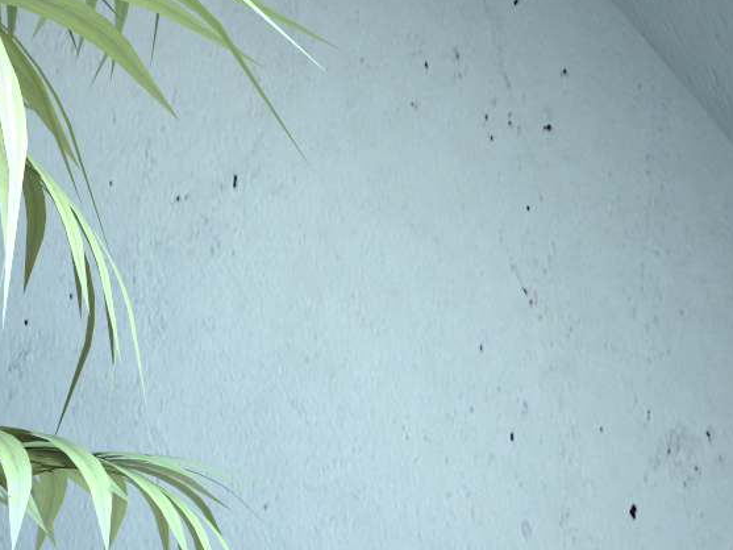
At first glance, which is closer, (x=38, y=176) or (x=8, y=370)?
(x=38, y=176)

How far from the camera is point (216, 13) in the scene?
57.2 inches

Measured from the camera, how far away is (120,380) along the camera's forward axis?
1416 millimetres

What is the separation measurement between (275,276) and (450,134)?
28cm

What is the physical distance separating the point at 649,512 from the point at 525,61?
1.90 ft

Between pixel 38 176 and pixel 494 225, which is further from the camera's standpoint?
pixel 494 225

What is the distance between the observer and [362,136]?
1.45 meters

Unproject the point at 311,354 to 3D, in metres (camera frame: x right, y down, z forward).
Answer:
(-0.07, 0.10, 1.43)

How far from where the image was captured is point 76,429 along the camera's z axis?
141cm

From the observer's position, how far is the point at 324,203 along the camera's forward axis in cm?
144

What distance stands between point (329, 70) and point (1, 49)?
1144 mm

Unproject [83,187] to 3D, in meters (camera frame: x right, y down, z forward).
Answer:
(-0.35, -0.11, 1.43)

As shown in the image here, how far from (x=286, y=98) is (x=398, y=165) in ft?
0.53

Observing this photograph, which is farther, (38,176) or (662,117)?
(662,117)

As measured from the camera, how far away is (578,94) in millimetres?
1459

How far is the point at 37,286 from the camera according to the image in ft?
4.67

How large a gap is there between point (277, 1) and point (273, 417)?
51 centimetres

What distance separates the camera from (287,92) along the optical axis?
1.45 m

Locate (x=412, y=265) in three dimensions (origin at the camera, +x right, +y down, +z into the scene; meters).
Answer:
(0.06, -0.01, 1.44)

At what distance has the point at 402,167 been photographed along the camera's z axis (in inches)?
56.9

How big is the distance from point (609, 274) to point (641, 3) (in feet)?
1.08
